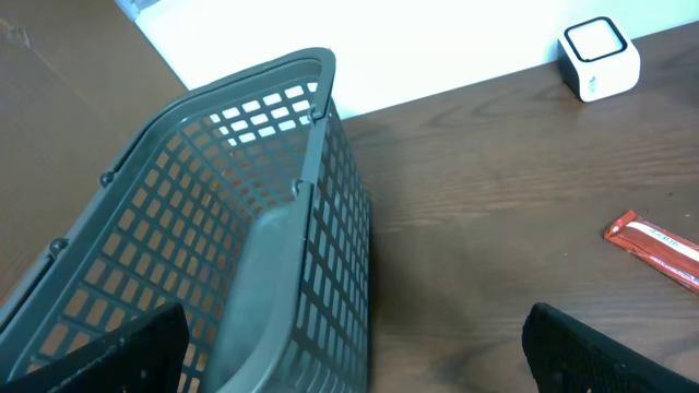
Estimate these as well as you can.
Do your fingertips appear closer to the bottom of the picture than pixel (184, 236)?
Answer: Yes.
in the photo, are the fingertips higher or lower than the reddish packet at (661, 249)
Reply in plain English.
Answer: In the photo, the fingertips appear lower than the reddish packet at (661, 249).
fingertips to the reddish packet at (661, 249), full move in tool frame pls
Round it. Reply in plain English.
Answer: The hand-frame displacement from the fingertips to the reddish packet at (661, 249) is 34 cm right, 15 cm down and 25 cm forward.
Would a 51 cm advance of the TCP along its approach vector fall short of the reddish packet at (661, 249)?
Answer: No
